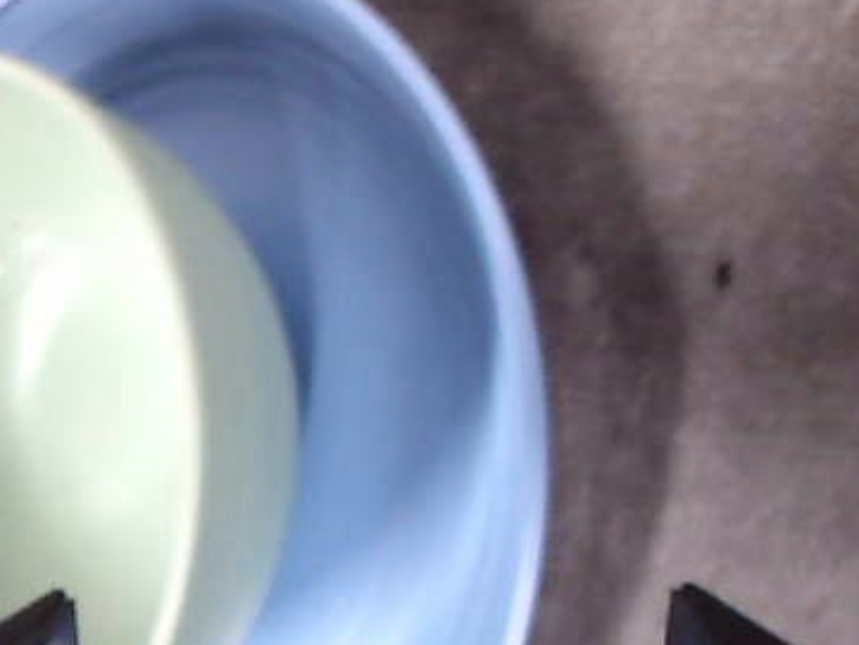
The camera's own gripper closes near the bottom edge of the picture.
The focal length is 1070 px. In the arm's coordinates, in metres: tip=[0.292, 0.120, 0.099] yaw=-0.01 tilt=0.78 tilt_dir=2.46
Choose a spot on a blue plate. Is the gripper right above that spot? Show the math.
Blue plate: at (484, 510)
Spot straight below the gripper: (631, 575)
Offset right in the image ≈ -0.022 m
Offset up in the image ≈ 0.010 m
Image right, in the arm's axes = (cos(yaw), sin(yaw)) = (cos(-0.01), sin(-0.01)) = (1.000, -0.010)
Image up, in the arm's axes = (-sin(yaw), cos(yaw)) = (0.010, 1.000)
Move = offset right * image right + offset up * image up = -0.022 * (1.000, -0.010) + 0.010 * (0.010, 1.000) = (-0.022, 0.010) m
Target = tip + move = (0.292, 0.120) + (-0.022, 0.010) = (0.270, 0.130) m
Distance to move = sqrt((-0.022)^2 + 0.010^2) = 0.024 m
Lined up (within 0.02 m)? 0.024 >= 0.02, so no
